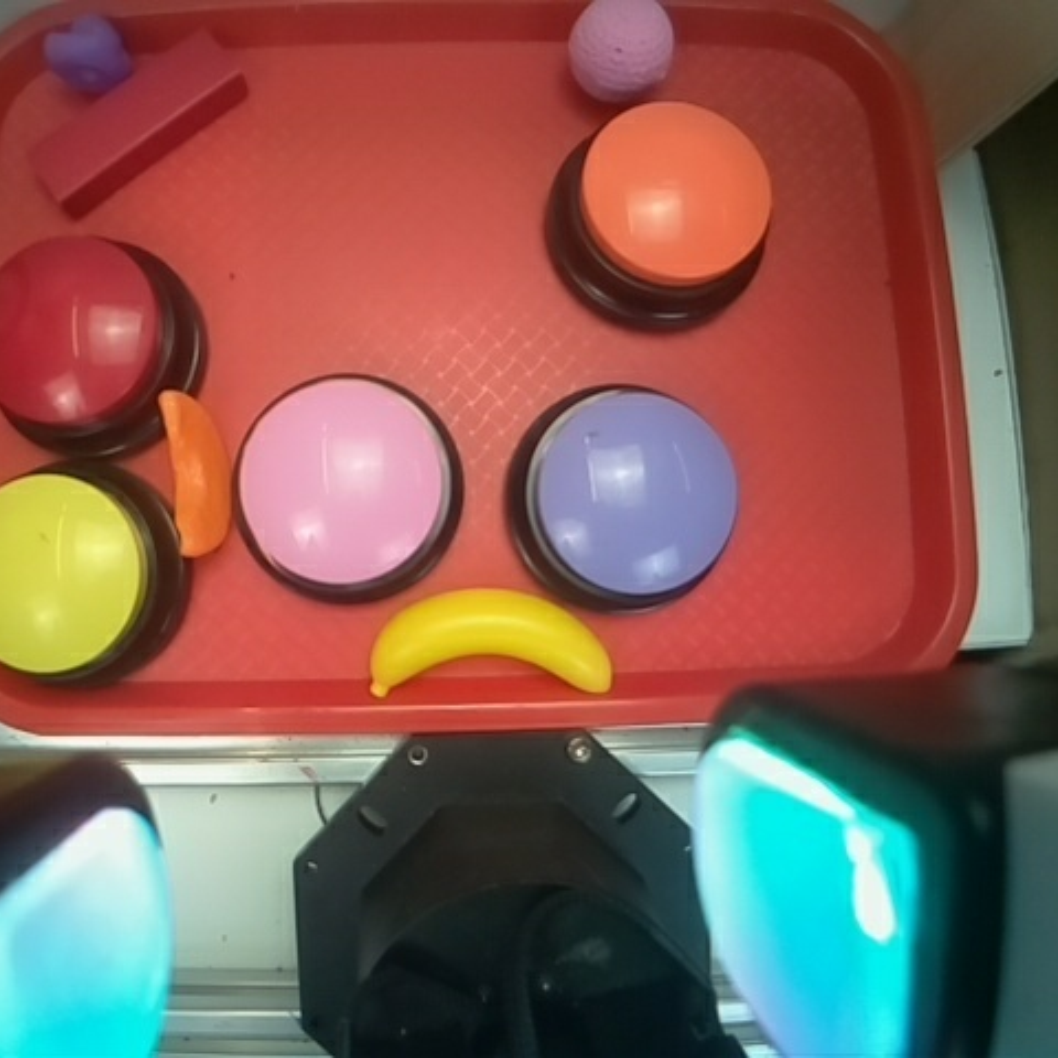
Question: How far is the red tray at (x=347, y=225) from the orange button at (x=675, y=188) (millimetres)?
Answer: About 130 mm

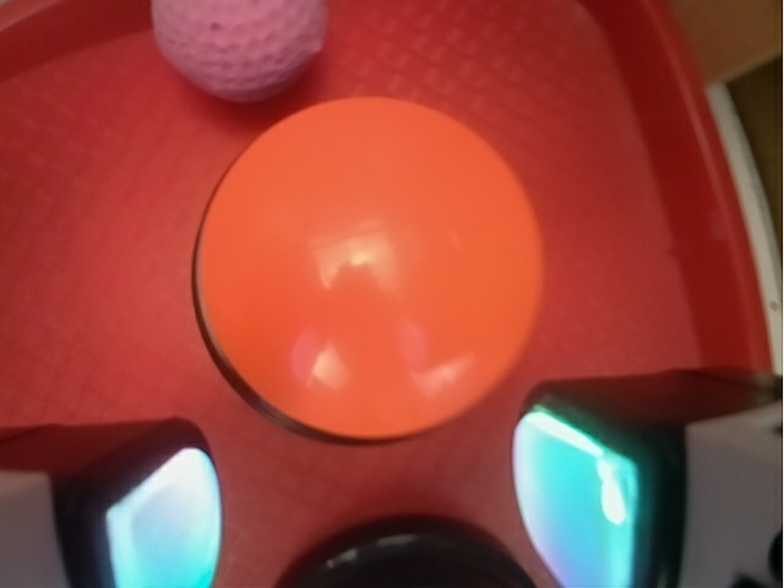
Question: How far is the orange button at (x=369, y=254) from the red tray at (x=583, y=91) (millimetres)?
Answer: About 104 mm

